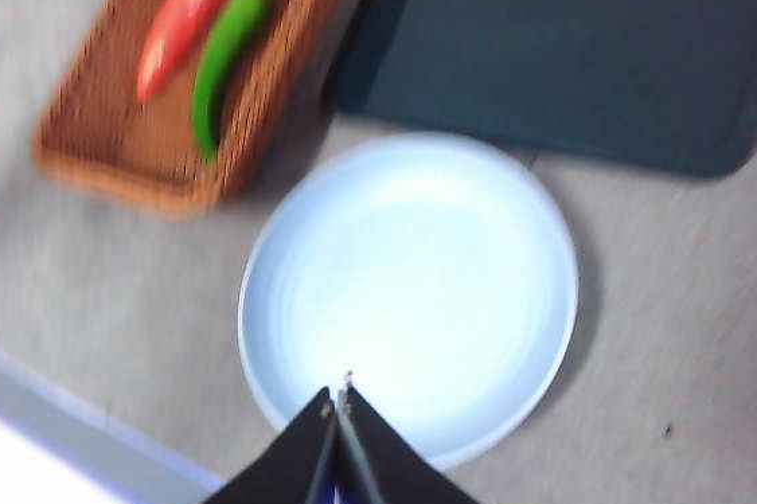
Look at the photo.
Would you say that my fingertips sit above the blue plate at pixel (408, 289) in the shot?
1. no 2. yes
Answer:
1
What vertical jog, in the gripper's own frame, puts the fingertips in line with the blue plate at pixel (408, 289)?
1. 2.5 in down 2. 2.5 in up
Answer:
1
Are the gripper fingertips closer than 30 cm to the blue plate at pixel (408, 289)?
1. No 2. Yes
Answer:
2
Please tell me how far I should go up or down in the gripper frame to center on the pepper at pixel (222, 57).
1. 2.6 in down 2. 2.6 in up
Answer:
2
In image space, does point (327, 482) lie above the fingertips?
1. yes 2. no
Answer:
2
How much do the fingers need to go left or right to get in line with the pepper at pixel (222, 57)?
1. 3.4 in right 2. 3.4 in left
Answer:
2
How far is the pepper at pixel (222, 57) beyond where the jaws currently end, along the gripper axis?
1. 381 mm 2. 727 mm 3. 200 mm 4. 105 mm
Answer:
1
